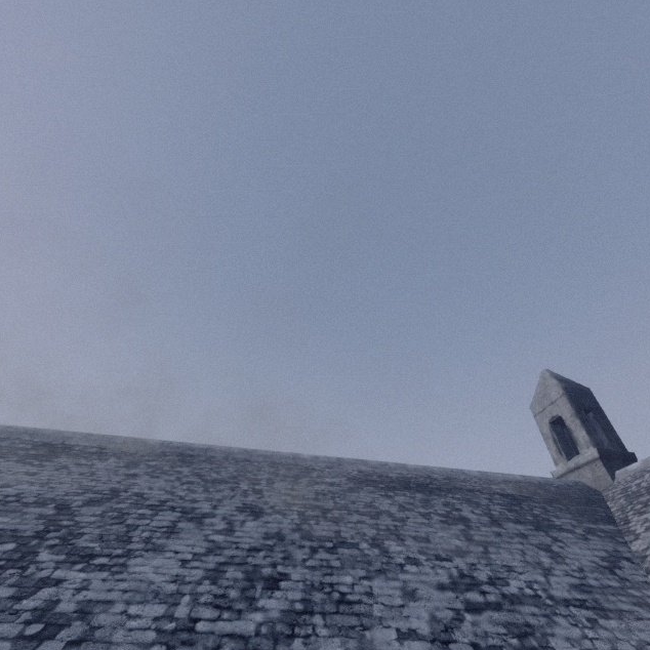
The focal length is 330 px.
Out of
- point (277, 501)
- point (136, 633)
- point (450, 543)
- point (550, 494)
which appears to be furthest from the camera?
point (550, 494)

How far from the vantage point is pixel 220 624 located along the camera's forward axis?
369cm

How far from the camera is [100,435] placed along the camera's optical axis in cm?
833

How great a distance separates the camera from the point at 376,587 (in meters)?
4.54

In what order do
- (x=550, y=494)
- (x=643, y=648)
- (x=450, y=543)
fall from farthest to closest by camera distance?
(x=550, y=494)
(x=450, y=543)
(x=643, y=648)

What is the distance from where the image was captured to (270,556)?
4.89 metres

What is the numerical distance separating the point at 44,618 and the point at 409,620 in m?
4.13

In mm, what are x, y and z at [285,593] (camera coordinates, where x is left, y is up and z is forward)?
(510, -3491, 4241)

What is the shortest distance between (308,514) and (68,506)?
4086 mm

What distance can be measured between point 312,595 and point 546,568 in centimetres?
411

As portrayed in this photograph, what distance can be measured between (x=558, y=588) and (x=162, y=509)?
6.55 m

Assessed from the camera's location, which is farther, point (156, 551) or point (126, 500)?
point (126, 500)

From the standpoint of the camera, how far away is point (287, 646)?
3557 mm

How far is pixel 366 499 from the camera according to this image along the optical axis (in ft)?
23.1

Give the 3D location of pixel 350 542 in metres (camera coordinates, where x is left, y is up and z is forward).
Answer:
(-0.42, -3.65, 5.45)

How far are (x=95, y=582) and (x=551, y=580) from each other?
6574mm

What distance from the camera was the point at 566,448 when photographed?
10.8m

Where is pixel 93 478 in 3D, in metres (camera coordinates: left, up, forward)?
(4.63, -3.10, 6.58)

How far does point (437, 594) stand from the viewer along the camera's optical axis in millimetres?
4585

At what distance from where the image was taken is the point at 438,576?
493cm

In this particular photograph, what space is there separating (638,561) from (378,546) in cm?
500

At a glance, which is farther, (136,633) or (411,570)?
(411,570)

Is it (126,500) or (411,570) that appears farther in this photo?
(126,500)
